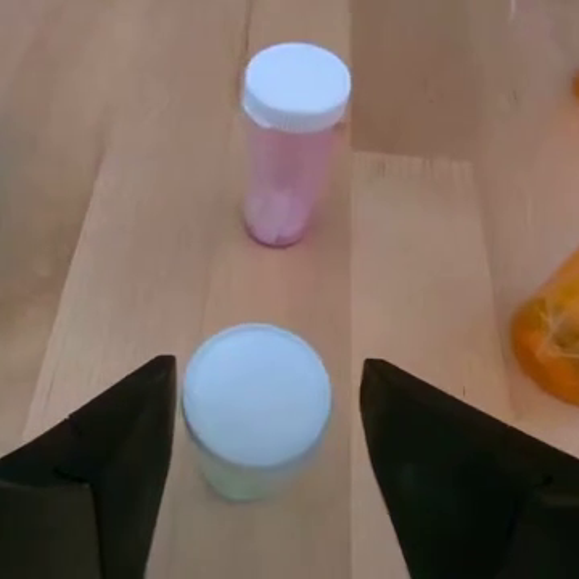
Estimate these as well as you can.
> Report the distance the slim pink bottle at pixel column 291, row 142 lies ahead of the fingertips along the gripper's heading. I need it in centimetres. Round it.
4
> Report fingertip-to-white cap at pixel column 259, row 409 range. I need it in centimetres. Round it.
2
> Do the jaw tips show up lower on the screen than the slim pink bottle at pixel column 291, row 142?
yes
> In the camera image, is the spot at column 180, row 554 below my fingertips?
yes
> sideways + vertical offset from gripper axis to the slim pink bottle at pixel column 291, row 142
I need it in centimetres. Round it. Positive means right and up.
[1, 5]
